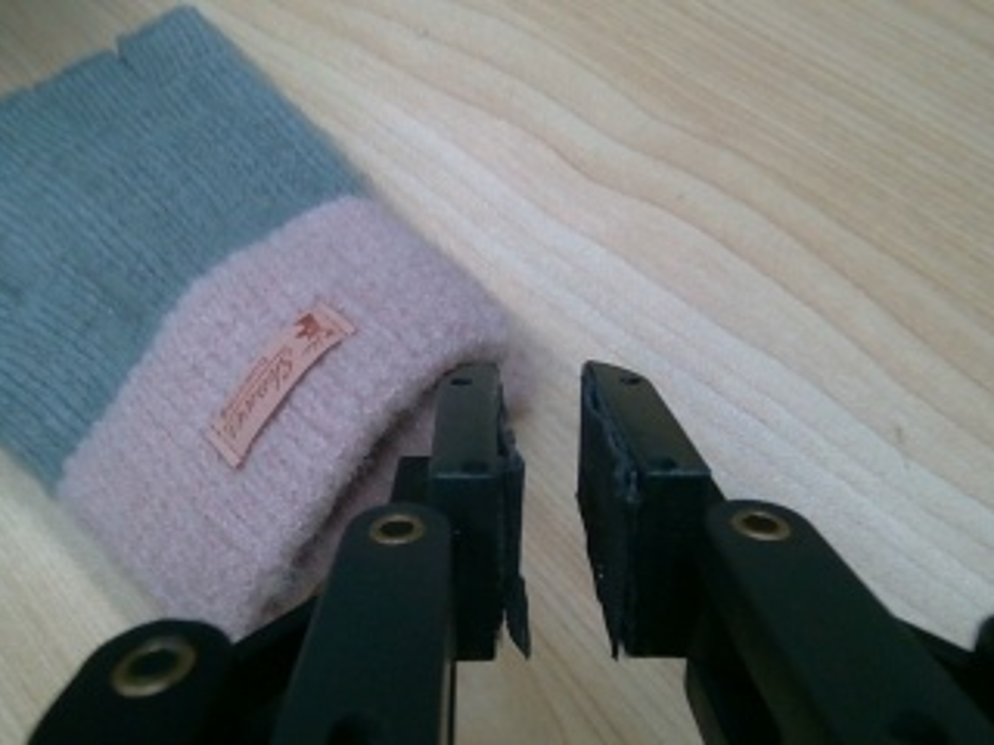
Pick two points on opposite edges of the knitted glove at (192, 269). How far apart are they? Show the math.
Real size ~ 10.5 cm
Edges: (27, 464), (313, 128)
Size in the image = sqrt((313 - 27)**2 + (464 - 128)**2) = 441 px
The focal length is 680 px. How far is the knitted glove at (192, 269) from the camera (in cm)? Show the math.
Distance = focal length * real size / size in the image = 680 * 10.5 / 441 = 16.2 cm
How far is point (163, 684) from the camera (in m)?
0.054
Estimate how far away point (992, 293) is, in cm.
16.0
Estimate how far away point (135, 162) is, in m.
0.173
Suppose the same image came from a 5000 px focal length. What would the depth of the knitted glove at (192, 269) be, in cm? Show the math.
Distance = focal length * real size / size in the image = 5000 * 10.5 / 441 = 119.0 cm
